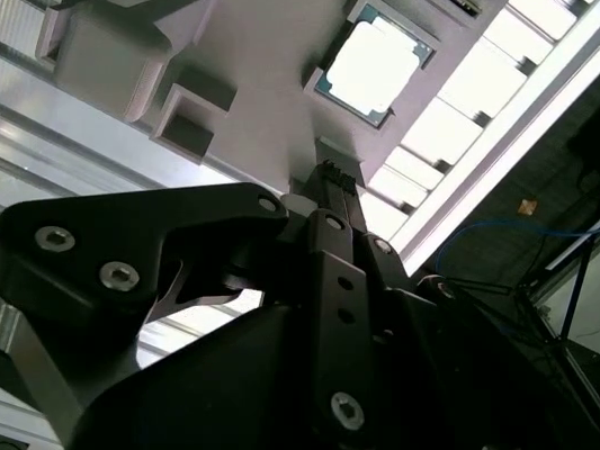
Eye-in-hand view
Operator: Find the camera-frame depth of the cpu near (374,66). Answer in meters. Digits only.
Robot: 0.257
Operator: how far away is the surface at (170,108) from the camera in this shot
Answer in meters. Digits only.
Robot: 0.245
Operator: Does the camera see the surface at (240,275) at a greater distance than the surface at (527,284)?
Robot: no
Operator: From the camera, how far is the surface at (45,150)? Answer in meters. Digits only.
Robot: 0.304
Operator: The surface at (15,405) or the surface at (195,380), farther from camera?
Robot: surface at (15,405)
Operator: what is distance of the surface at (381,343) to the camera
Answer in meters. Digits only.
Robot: 0.097
